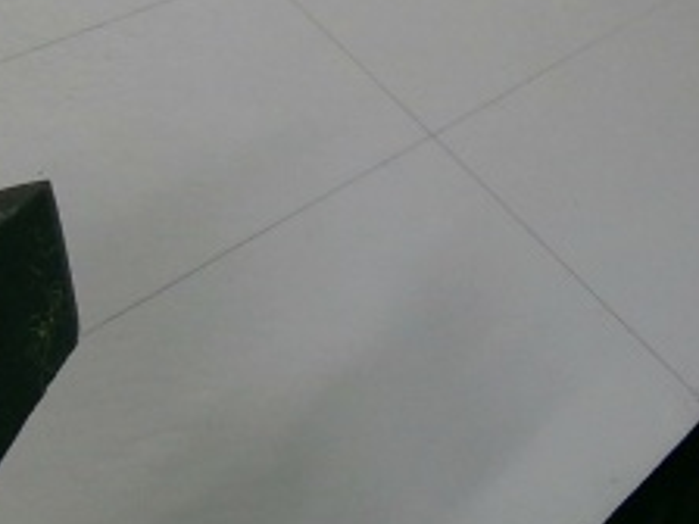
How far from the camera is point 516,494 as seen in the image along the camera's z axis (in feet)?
0.505

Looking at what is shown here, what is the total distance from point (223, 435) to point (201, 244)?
0.051 metres

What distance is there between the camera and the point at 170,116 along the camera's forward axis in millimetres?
199

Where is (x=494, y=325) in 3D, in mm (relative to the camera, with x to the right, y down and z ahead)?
(38, 17, 176)

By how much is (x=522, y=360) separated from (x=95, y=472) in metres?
0.104

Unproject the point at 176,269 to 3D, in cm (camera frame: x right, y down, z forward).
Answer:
(-4.4, 0.2, 17.4)

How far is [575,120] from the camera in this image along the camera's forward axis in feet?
0.720

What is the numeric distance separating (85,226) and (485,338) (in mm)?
107

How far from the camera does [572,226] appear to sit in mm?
197

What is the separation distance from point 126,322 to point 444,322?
0.259 ft

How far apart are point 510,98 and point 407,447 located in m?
0.122

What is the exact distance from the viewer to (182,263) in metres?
0.175

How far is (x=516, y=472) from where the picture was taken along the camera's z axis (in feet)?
0.513

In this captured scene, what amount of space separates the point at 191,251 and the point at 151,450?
5.2 cm

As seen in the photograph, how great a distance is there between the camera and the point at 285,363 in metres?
0.164

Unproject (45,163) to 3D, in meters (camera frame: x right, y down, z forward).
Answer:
(-0.083, -0.027, 0.185)

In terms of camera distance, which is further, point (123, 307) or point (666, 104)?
point (666, 104)

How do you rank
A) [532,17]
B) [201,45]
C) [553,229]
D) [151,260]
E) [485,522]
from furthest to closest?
[532,17] → [201,45] → [553,229] → [151,260] → [485,522]

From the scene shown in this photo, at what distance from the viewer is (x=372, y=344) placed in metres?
0.169

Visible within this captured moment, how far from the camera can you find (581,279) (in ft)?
0.614

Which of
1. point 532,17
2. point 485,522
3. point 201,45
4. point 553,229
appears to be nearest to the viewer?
point 485,522

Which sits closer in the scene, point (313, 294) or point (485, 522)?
point (485, 522)

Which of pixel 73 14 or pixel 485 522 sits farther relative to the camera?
pixel 73 14
